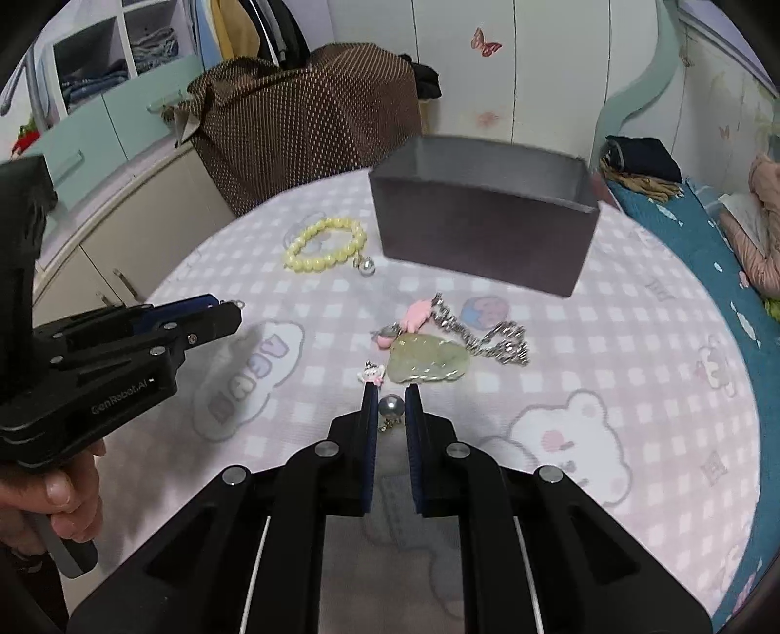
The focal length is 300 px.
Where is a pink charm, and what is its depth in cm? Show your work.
Position in the image: (418, 313)
Edge pixels: (403, 331), (429, 300)
Size in pixels = √((429 − 403)² + (331 − 300)²) = 40 px
Physical size ≈ 2.5 cm
Depth = focal length × physical size ÷ size in pixels = 300 × 2.5 ÷ 40 = 18.8 cm
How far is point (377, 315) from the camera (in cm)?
18.9
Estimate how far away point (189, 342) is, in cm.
12.1
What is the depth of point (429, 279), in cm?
20.2
